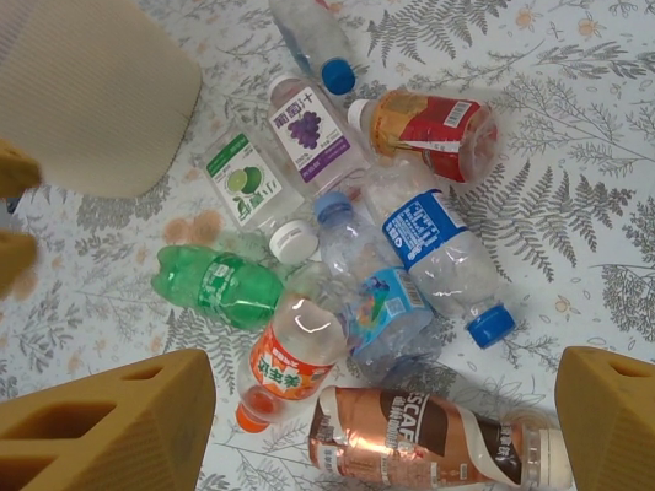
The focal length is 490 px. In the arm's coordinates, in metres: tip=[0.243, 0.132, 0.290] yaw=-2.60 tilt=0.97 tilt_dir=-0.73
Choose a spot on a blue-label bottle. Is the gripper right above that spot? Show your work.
Blue-label bottle: at (436, 248)
Where the gripper would land: (553, 409)
Gap right in the image ≈ -0.057 m
Gap up in the image ≈ 0.105 m
Image right, in the arm's axes = (cos(yaw), sin(yaw)) = (cos(-2.60), sin(-2.60)) = (-0.857, -0.516)
Image up, in the arm's axes = (-sin(yaw), cos(yaw)) = (0.516, -0.857)
Move = gap right * image right + gap up * image up = -0.057 * (-0.857, -0.516) + 0.105 * (0.516, -0.857) = (0.103, -0.061) m
Goal = tip + move = (0.243, 0.132) + (0.103, -0.061) = (0.346, 0.071) m
Distance to move = sqrt(0.103^2 + (-0.061)^2) = 0.120 m
Lined up (within 0.02 m)? 0.120 >= 0.02, so no
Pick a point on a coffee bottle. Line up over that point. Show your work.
Coffee bottle: at (418, 437)
Where the gripper would land: (553, 409)
Gap right in the image ≈ -0.076 m
Gap up in the image ≈ -0.015 m
Image right, in the arm's axes = (cos(yaw), sin(yaw)) = (cos(-2.60), sin(-2.60)) = (-0.857, -0.516)
Image up, in the arm's axes = (-sin(yaw), cos(yaw)) = (0.516, -0.857)
Move = gap right * image right + gap up * image up = -0.076 * (-0.857, -0.516) + (-0.015) * (0.516, -0.857) = (0.057, 0.052) m
Goal = tip + move = (0.243, 0.132) + (0.057, 0.052) = (0.300, 0.184) m
Distance to move = sqrt(0.057^2 + 0.052^2) = 0.077 m
Lined up already (within 0.02 m)? 0.077 >= 0.02, so no
